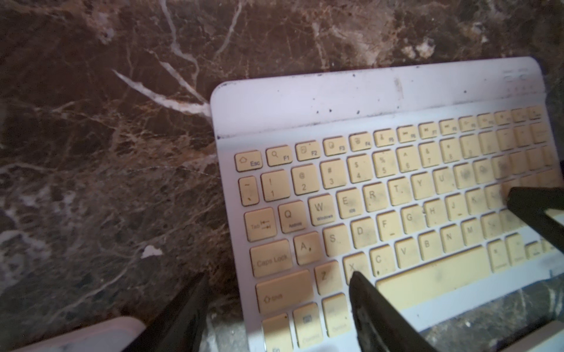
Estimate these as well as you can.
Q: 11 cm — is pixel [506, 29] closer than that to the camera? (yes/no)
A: No
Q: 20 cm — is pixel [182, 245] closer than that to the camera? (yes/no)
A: Yes
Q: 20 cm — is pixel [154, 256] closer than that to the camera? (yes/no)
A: Yes
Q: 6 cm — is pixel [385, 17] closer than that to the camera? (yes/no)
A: No
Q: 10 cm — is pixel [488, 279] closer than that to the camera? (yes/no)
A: No
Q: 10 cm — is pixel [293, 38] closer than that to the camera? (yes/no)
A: No
